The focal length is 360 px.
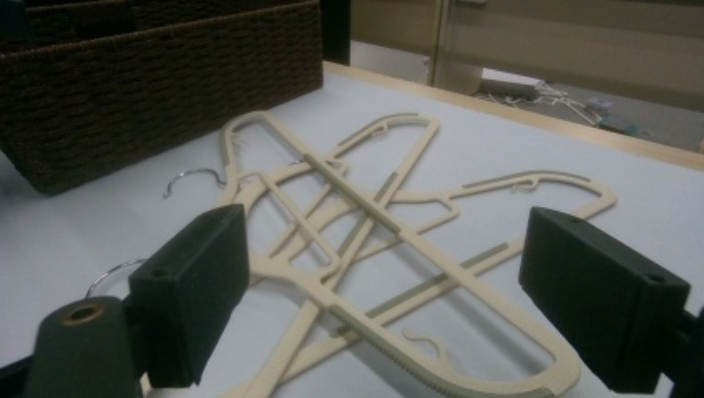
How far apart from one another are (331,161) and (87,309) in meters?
0.320

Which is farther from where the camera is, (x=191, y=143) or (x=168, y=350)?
(x=191, y=143)

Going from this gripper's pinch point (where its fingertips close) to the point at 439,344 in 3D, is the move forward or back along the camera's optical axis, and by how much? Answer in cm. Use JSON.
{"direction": "forward", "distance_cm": 9.9}

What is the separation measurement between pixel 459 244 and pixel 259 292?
151mm

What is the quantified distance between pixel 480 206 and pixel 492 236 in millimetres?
37

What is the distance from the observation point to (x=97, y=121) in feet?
1.107

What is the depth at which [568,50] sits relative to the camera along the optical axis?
1.493 m

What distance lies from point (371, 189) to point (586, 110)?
2290 mm

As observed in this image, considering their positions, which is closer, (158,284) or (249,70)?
(158,284)

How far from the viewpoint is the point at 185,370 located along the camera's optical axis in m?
0.068

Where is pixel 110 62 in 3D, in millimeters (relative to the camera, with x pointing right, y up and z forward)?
(-220, 125, 328)

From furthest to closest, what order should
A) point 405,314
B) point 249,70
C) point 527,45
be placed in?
1. point 527,45
2. point 249,70
3. point 405,314

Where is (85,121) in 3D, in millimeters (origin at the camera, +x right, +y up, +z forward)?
(-245, 71, 330)

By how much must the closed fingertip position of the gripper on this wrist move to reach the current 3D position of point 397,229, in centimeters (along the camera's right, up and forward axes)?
(2.8, -1.8, 17.3)

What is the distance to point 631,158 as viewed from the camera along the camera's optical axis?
379 millimetres

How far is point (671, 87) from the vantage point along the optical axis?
4.360 ft

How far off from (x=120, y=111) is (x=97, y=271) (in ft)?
0.554

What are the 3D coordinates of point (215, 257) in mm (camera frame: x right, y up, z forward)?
(-30, -13, 79)

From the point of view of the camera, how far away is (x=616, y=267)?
2.71 inches

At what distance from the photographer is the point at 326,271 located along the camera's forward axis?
25.1cm

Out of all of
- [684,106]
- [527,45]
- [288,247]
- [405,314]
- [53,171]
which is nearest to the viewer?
[405,314]

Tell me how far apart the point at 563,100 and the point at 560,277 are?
256.4 centimetres

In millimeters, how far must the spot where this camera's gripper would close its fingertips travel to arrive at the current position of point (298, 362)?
129

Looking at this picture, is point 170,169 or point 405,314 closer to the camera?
point 405,314

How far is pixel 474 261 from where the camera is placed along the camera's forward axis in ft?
0.862

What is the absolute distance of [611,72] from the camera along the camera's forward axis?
1.431 m

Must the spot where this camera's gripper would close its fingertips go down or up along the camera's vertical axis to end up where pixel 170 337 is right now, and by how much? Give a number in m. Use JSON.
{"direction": "down", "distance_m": 0.019}
